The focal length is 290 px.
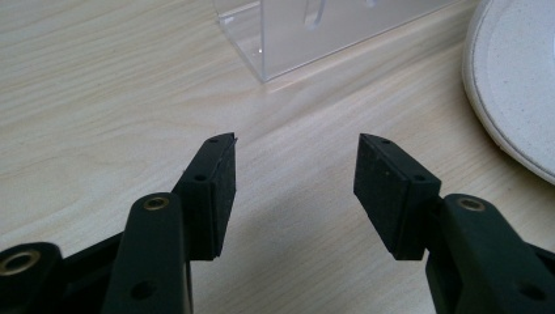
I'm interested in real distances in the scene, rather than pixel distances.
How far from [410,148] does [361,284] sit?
73 millimetres

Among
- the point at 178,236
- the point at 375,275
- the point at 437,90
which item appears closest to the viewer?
the point at 178,236

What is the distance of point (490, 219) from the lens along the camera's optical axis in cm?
6.5

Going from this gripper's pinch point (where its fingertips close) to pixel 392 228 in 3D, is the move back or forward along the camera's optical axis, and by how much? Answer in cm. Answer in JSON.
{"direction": "back", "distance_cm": 3.1}

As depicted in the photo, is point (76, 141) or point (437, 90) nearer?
point (76, 141)

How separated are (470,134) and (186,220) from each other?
0.151 metres

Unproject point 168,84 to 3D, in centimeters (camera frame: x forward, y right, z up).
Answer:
(16.0, -6.2, 4.1)

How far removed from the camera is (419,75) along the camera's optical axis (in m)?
0.169

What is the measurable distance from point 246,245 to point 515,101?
0.154m

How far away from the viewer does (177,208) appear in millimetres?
69

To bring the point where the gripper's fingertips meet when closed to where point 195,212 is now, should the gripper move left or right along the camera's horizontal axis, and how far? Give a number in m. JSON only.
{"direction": "left", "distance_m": 0.031}

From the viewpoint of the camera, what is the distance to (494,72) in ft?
0.492

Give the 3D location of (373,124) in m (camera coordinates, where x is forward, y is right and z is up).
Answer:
(0.152, 0.051, 0.017)

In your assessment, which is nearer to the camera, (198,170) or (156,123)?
(198,170)

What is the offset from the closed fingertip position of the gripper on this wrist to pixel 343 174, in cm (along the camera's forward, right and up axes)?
(2.6, 2.2, -0.6)

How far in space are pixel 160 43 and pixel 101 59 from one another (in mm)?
35

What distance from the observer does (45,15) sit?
0.184 meters

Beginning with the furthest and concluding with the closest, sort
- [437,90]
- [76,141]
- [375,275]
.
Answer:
[437,90] → [76,141] → [375,275]

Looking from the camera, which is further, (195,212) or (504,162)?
(504,162)

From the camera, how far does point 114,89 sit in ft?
0.518

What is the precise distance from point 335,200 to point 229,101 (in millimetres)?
78

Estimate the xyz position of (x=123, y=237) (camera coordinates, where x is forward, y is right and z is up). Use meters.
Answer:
(0.059, -0.032, -0.017)

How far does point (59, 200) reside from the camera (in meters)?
0.127

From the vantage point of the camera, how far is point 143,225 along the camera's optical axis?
63 millimetres

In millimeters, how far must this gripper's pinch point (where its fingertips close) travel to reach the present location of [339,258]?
45

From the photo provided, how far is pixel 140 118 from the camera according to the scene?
0.149m

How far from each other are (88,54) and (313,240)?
16.9 centimetres
